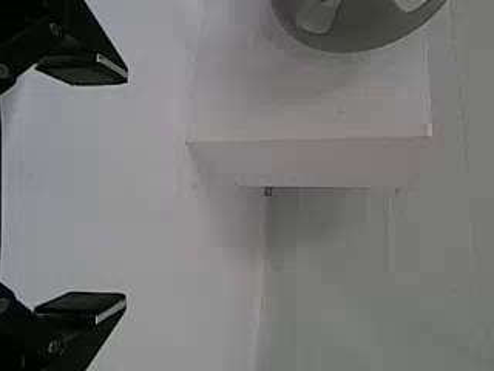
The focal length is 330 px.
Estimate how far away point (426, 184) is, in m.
1.03
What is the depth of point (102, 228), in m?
0.40
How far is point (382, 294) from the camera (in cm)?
96.8
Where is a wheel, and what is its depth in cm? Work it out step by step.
Position in the image: (351, 30)
Endpoints: (281, 26), (422, 26)
Size in pixels = 422 - 281 = 141 px
Actual size ≈ 20.3 cm
Distance = focal length · actual size / size in pixels = 330 · 20.3 / 141 = 47.5 cm
